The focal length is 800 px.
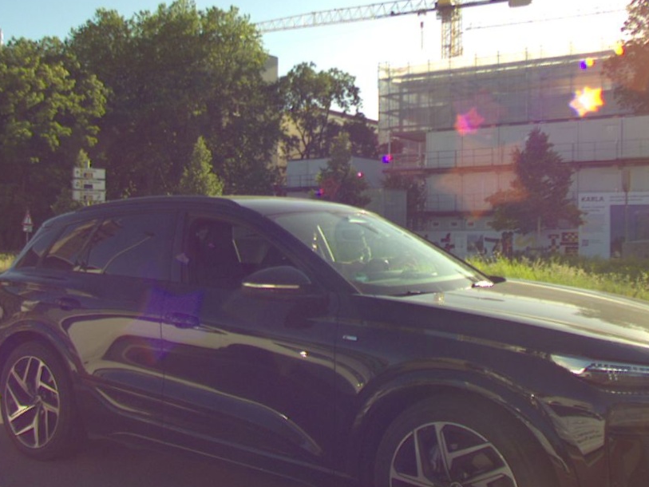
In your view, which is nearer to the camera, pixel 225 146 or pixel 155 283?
pixel 155 283

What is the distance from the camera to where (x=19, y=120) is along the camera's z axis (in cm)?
6049

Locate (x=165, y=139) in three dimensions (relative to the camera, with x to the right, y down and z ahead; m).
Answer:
(-15.59, -9.85, 75.87)

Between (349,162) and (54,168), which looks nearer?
(349,162)

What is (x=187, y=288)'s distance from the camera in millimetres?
4233

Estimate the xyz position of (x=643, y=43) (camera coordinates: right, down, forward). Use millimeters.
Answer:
(23450, -14535, 61906)

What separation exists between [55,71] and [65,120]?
193 inches

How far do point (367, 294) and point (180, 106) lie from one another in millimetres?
71805

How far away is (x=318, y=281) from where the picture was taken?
12.8 ft

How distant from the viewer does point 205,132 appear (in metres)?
77.9

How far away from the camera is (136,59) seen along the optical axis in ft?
254

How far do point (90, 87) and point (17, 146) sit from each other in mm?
10304

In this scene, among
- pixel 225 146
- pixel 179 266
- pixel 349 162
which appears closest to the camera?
pixel 179 266

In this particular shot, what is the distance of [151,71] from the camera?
3055 inches

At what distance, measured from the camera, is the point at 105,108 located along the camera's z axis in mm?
72362

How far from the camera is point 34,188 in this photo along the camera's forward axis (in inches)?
2427

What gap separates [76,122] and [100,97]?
284cm

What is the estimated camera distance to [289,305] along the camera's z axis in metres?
3.86

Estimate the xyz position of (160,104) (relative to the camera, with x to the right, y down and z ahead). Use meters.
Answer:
(-15.45, -12.70, 72.98)

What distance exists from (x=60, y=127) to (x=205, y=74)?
16716 millimetres

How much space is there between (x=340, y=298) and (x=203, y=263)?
42.9 inches

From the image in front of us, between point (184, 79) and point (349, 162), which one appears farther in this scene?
point (184, 79)

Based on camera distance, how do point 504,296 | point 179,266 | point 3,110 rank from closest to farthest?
point 504,296
point 179,266
point 3,110
